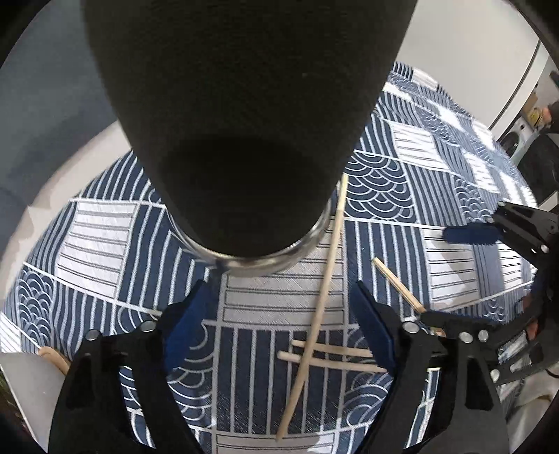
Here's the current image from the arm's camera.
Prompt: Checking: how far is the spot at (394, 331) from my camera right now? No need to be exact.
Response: 7 cm

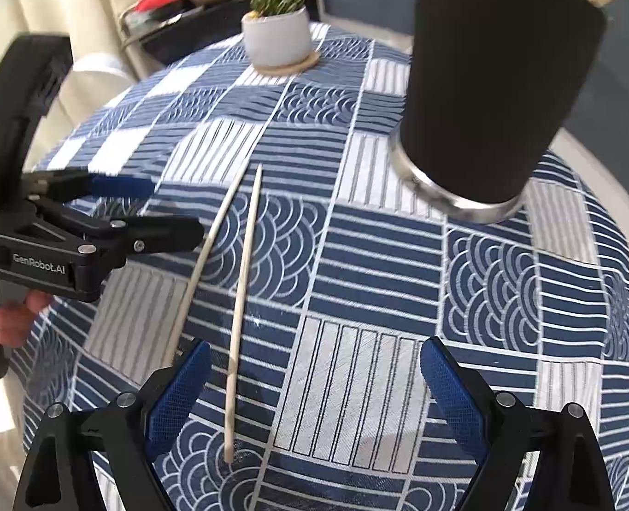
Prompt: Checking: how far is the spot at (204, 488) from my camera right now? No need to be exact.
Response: 11 cm

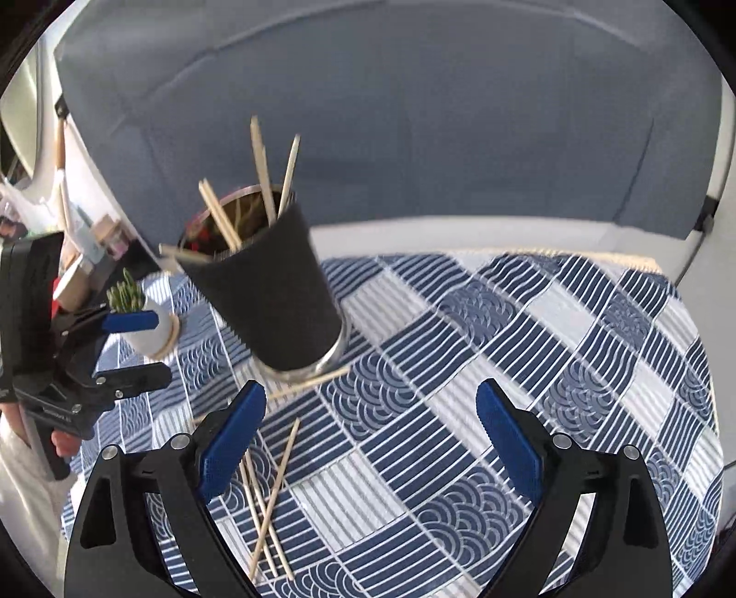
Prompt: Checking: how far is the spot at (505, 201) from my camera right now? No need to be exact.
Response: 34 cm

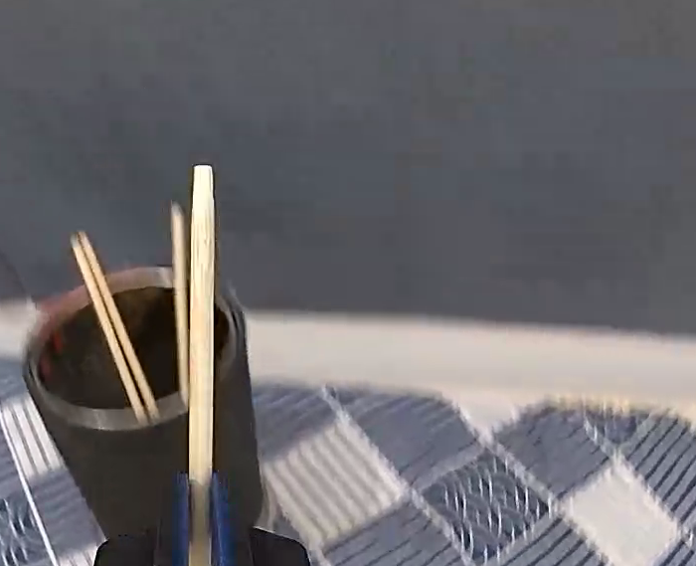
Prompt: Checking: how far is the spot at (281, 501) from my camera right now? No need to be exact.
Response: 38 cm

